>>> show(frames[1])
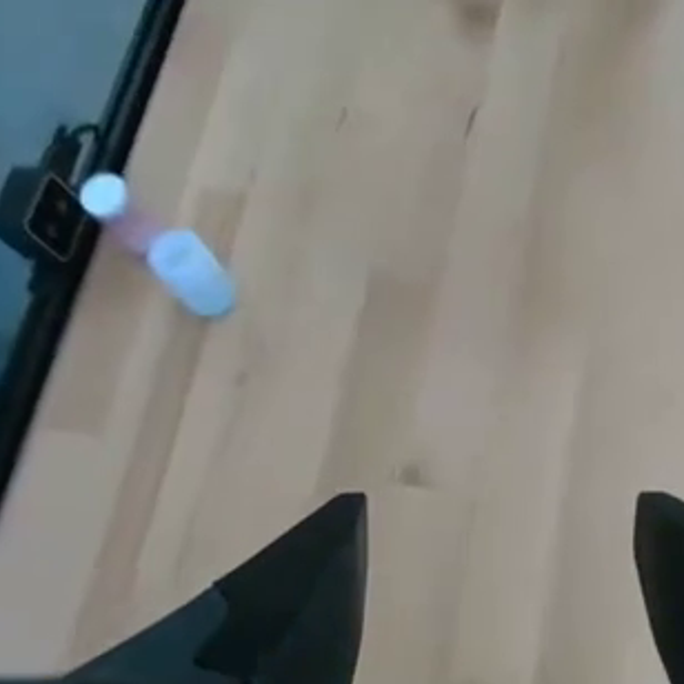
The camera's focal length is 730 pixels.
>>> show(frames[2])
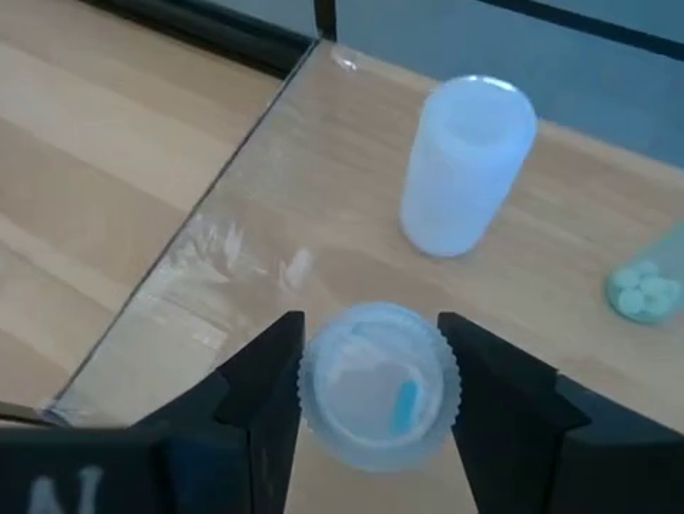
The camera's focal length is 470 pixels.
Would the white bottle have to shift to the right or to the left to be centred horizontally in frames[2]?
Left

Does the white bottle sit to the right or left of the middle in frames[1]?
Left

